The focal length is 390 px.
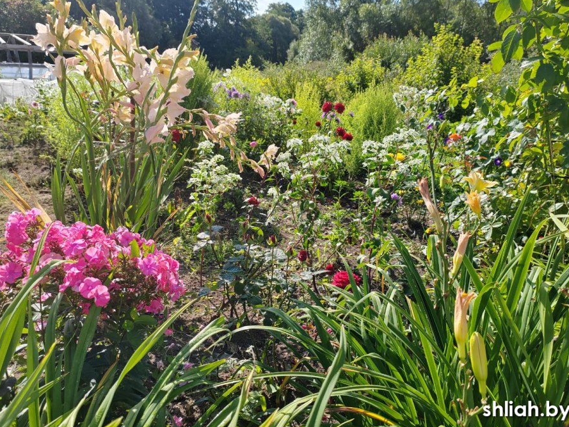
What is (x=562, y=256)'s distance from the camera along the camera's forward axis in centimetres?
131

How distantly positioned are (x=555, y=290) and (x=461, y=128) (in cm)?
167

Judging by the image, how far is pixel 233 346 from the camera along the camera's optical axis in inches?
60.5

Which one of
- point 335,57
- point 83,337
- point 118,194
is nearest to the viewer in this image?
point 83,337

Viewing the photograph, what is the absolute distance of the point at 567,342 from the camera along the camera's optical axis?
961 mm

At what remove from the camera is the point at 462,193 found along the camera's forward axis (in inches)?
106

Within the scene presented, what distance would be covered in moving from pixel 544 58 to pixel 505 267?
37.3 inches

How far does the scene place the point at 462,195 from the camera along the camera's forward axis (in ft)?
7.70

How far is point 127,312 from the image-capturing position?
1208 mm

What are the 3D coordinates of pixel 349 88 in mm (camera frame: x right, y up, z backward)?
(1526, 2946, -9128)

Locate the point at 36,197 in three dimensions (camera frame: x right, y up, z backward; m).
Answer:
(-2.05, 0.13, -3.25)

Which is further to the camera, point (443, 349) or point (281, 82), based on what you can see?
point (281, 82)

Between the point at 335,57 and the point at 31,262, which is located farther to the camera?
the point at 335,57

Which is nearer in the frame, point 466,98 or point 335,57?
point 466,98

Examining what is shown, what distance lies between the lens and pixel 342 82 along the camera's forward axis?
896cm

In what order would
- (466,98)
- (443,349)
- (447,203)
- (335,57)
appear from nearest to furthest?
(443,349) < (466,98) < (447,203) < (335,57)

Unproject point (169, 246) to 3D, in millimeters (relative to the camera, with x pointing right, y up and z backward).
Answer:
(-783, -226, -2656)

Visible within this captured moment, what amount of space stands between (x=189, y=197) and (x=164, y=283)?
253cm

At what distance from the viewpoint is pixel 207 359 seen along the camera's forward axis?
164 centimetres

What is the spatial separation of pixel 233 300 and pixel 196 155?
6.87 ft

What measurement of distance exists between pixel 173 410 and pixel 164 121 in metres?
1.05

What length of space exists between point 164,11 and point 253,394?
137 feet

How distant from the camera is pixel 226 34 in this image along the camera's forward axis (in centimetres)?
3749
